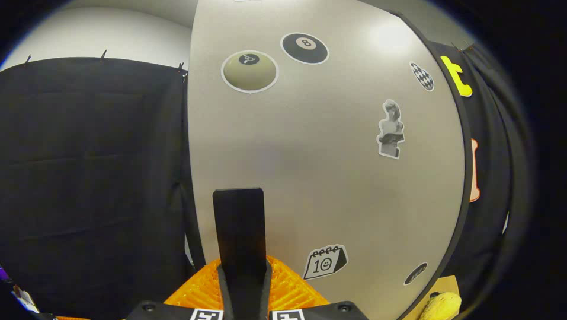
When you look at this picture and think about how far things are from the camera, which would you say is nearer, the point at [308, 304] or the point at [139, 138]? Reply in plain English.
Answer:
The nearer to the camera, of the point at [308, 304] and the point at [139, 138], is the point at [308, 304].
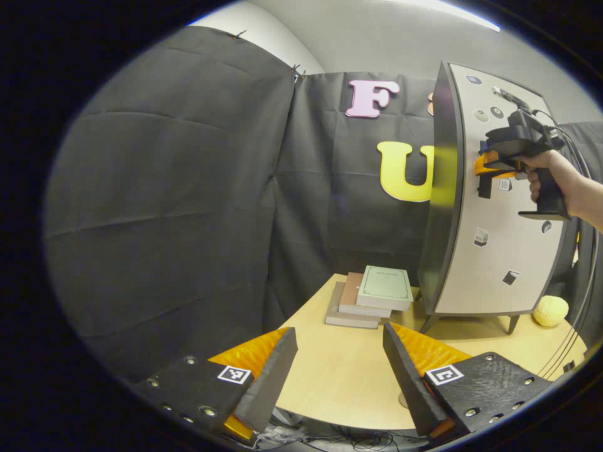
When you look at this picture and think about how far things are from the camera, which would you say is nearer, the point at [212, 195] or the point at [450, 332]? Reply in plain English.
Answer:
The nearer to the camera, of the point at [212, 195] and the point at [450, 332], is the point at [450, 332].
